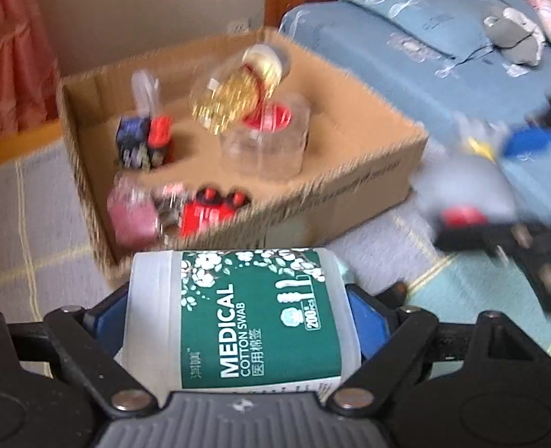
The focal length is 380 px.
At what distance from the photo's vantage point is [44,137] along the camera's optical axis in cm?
35.7

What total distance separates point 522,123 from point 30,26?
1091 millimetres

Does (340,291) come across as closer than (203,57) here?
Yes

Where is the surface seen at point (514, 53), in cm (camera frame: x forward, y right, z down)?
(88.4, 73.7, -49.2)

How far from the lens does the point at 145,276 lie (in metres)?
0.127

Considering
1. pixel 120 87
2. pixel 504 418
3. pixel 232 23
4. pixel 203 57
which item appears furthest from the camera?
pixel 232 23

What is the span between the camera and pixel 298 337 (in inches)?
4.64

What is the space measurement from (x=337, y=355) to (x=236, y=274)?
0.045 m

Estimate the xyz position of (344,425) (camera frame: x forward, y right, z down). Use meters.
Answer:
(0.057, 0.012, 0.034)

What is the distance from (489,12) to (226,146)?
1091 millimetres

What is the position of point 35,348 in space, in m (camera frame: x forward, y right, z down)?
(0.077, -0.059, 0.032)

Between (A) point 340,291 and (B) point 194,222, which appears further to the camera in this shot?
(B) point 194,222

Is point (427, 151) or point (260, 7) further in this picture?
point (260, 7)

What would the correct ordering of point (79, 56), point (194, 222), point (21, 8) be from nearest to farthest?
point (194, 222) < point (21, 8) < point (79, 56)

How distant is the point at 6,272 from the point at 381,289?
0.983ft

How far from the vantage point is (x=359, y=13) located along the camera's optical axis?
97.8cm

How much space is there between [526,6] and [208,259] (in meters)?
1.674

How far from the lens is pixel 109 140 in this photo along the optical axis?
1.127 ft

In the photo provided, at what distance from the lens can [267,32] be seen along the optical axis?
16.03 inches

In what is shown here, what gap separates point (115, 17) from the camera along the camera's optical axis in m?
0.912

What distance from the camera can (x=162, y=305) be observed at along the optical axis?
120 mm

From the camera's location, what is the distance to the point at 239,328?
11.7 cm

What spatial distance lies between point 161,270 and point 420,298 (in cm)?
21.6
